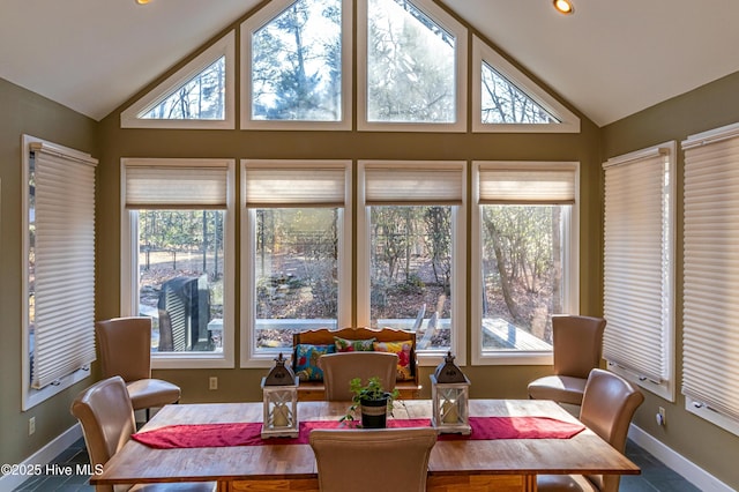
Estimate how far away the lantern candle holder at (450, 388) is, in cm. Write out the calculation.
Opposite edges: (448, 350), (452, 434)
True span ≈ 38.8 cm
Span in pixels = √((452 - 448)² + (434 - 350)²) = 84 px
Focal length ≈ 490 px
Distance from the camera = focal length · true span / span in pixels = 490 · 38.8 / 84 = 226.3 cm
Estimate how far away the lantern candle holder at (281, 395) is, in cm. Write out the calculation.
Opposite edges: (280, 352), (280, 437)
True span ≈ 38.7 cm
Span in pixels = 437 - 352 = 85 px
Distance from the camera = focal length · true span / span in pixels = 490 · 38.7 / 85 = 223.1 cm
